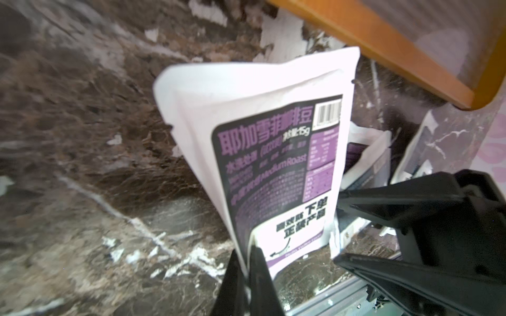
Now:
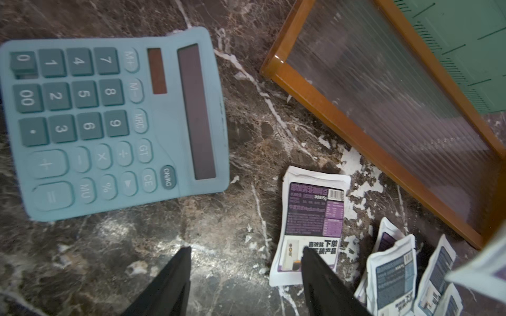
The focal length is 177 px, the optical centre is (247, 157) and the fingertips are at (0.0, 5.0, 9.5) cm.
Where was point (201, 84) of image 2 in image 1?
out of view
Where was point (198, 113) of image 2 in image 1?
out of view
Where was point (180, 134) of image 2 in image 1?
out of view
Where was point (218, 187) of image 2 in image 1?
out of view
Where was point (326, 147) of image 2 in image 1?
[218, 23]
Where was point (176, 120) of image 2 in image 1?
out of view
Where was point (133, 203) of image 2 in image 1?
out of view
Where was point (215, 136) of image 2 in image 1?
out of view
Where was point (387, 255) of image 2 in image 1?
[353, 173]
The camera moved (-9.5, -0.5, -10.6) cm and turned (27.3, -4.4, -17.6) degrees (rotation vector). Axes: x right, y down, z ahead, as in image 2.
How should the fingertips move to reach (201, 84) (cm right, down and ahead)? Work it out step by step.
In image 1: out of view, so can't triangulate
Depth by eye ≈ 13.4 cm
Right of the camera ≈ -3.5 cm
Down from the camera ≈ -5.2 cm
From the fingertips = (right, down, depth) − fingertips = (-3.5, -5.2, 13.4) − (0.0, 5.0, 9.5) = (-3.5, -10.2, 3.9) cm
Between the fingers? no
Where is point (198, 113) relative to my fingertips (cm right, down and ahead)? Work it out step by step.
In image 1: out of view, so can't triangulate
Depth by eye ≈ 13.6 cm
Right of the camera ≈ -3.7 cm
Down from the camera ≈ -3.2 cm
From the fingertips = (right, down, depth) − fingertips = (-3.7, -3.2, 13.6) − (0.0, 5.0, 9.5) = (-3.7, -8.2, 4.1) cm
Between the fingers? no
